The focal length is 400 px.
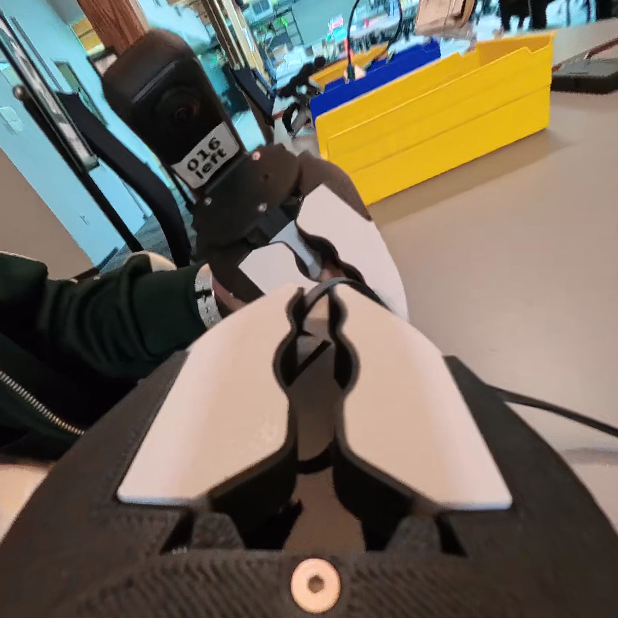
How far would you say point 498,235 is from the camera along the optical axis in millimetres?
358

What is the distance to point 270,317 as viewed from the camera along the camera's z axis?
0.360 ft

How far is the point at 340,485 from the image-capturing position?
0.076 m

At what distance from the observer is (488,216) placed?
390mm

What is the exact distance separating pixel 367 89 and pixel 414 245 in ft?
1.905

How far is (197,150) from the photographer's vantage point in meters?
0.220

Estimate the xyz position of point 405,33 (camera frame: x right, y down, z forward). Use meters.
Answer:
(1.199, -3.387, 4.866)

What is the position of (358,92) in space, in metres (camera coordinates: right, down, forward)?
(0.107, -0.458, 0.837)

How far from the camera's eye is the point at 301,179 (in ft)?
0.748

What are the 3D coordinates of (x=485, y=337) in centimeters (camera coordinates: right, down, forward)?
(12.2, 1.9, 26.8)

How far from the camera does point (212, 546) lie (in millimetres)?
58

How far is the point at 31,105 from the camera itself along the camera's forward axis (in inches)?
28.89

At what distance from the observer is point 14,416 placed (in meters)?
0.276
